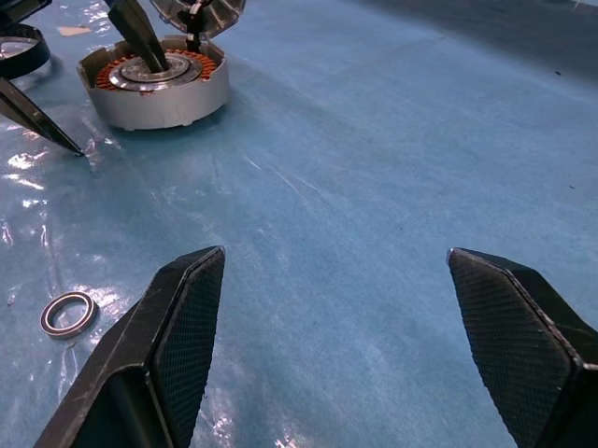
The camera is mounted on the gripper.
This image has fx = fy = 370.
the spot at (268, 400) camera range: 5.2 in
the spot at (353, 419) camera range: 5.1 in
the spot at (366, 227) camera range: 7.5 in
